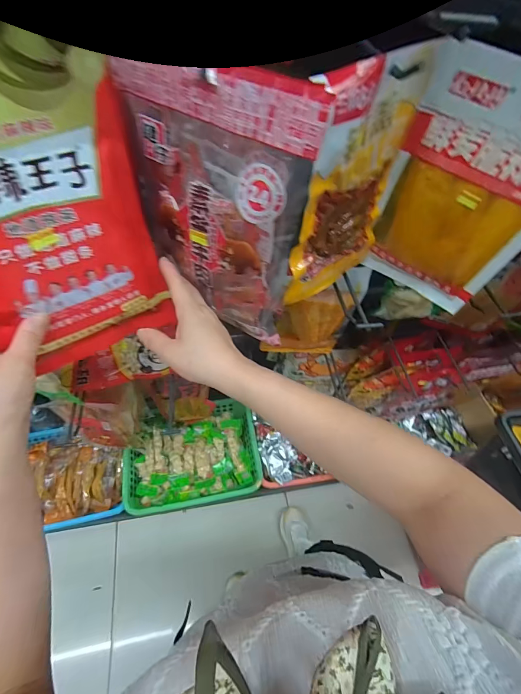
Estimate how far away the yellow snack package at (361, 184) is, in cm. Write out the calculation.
Endpoints: (435, 42), (285, 302)
Actual size ≈ 32.4 cm
Size in the image = √((435 − 285)² + (302 − 42)²) = 300 px
Focal length ≈ 330 px
Depth = focal length × actual size ÷ size in the image = 330 × 32.4 ÷ 300 = 35.6 cm
